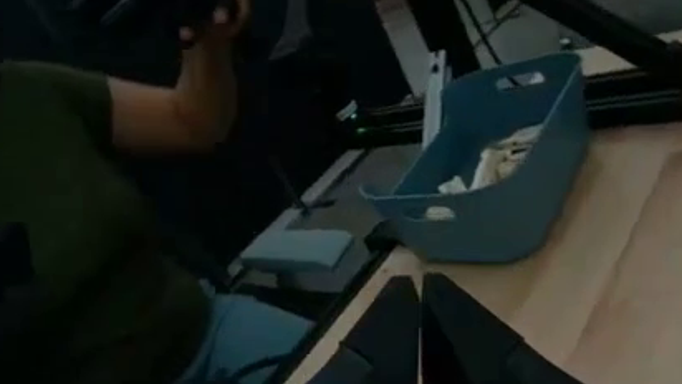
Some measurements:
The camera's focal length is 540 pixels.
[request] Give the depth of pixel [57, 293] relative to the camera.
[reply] approx. 61.3 cm
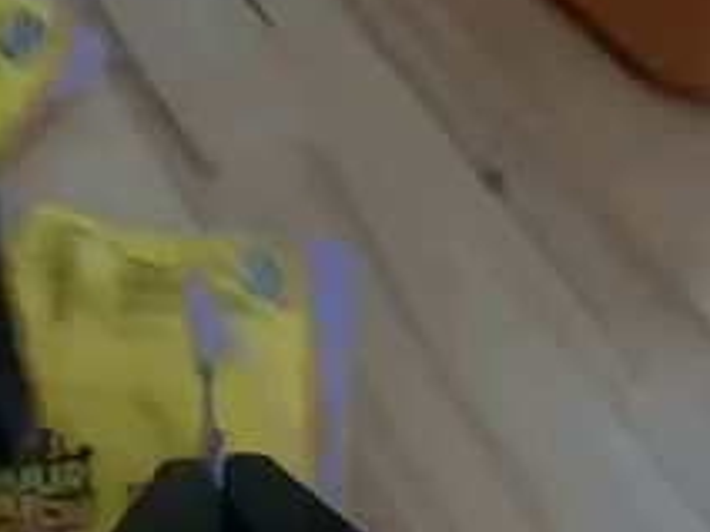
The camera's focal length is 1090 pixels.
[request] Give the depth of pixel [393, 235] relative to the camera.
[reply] approx. 25.1 cm
